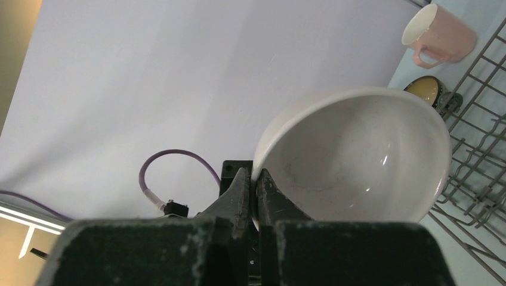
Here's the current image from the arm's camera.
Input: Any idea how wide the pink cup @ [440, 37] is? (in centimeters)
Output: about 12.5 centimeters
